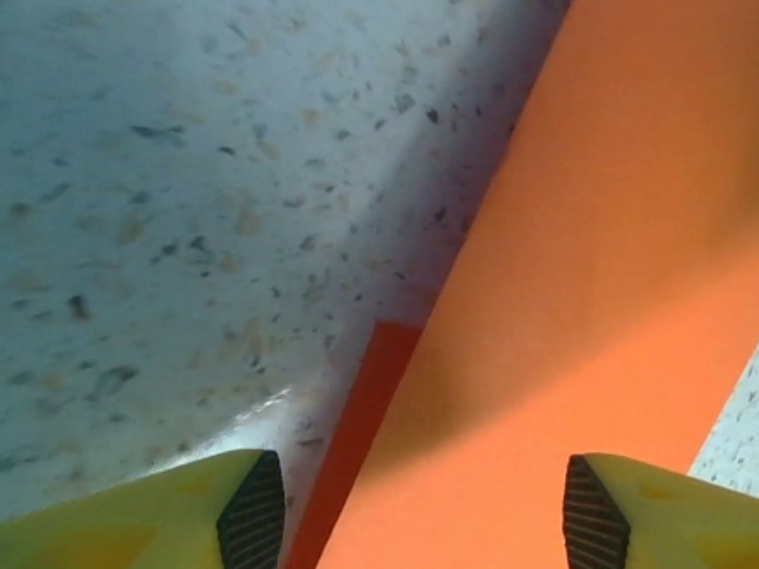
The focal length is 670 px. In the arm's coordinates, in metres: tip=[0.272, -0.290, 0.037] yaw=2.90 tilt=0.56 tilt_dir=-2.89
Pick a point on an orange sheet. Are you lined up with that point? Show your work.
Orange sheet: pixel (725, 62)
Spot straight below the gripper: (366, 423)
Error right in the image ≈ 0.072 m
Error up in the image ≈ 0.059 m
Image right, in the arm's axes = (cos(yaw), sin(yaw)) = (cos(2.90), sin(2.90)) = (-0.971, 0.239)
Image up, in the arm's axes = (-sin(yaw), cos(yaw)) = (-0.239, -0.971)
Move = error right · image right + error up · image up = 0.072 · (-0.971, 0.239) + 0.059 · (-0.239, -0.971) = (-0.084, -0.040) m
Target = tip + move = (0.272, -0.290) + (-0.084, -0.040) = (0.188, -0.330) m
Distance to move = √((-0.084)² + (-0.040)²) = 0.093 m
Lined up (within 0.02 m)? 0.093 ≥ 0.02, so no
